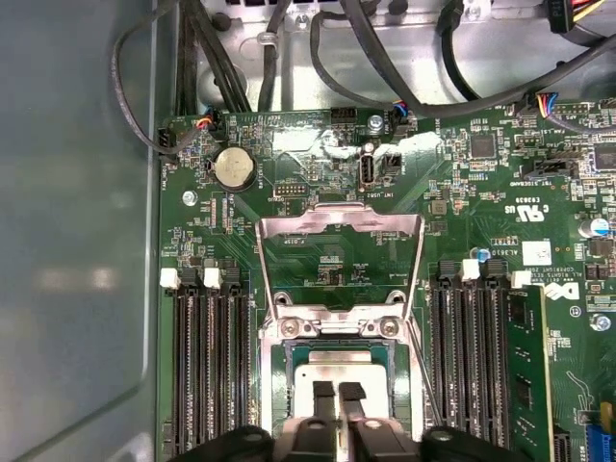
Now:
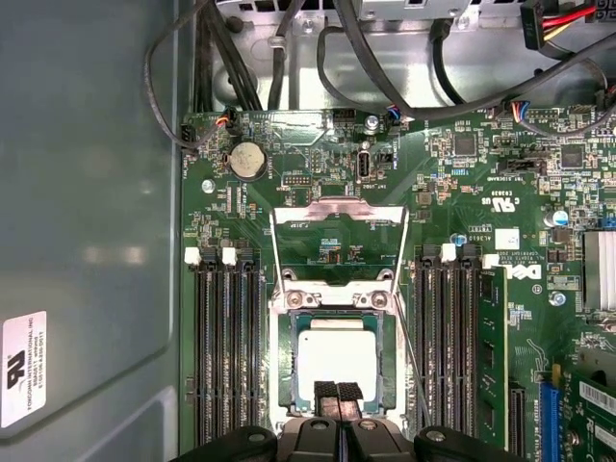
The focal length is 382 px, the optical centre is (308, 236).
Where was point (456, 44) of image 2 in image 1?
[467, 37]
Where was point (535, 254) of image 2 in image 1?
[571, 270]
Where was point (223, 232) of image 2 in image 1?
[208, 250]
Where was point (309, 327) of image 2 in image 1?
[307, 361]
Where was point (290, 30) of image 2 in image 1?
[282, 26]
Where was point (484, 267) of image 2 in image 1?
[514, 286]
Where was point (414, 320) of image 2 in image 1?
[431, 350]
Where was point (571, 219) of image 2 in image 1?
[611, 229]
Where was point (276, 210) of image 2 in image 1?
[264, 221]
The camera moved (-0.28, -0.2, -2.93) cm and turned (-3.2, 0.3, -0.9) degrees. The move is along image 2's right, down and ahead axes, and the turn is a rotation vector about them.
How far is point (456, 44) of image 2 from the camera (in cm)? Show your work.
Match in image 1: (467, 37)
Lens distortion: small
Without the rotation = (467, 37) rotated by (3.2, -0.3, 0.9) degrees = (473, 12)
Parallax in y = 12 - 44 = -32 px
Pixels from centre = 12 - 236 = -224 px
Depth = (focal length * move down - pixels from centre * move ahead) / parallax = (382 * (-0.2) - (-224) * (-2.93)) / (-32) = (-76.4 - 656.32) / (-32) = -732.72 / (-32) = 22.9 cm
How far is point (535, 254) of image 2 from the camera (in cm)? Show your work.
Match in image 1: (571, 270)
Lens distortion: small
Without the rotation = (571, 270) rotated by (3.2, -0.3, 0.9) degrees = (567, 253)
Parallax in x = 567 - 535 = 32 px
Pixels from centre = 567 - 308 = 259 px
Depth = (focal length * move right - pixels from centre * move ahead) / parallax = (382 * (-0.28) - 259 * (-2.93)) / 32 = (-106.96 - (-758.87)) / 32 = 651.91 / 32 = 20.4 cm
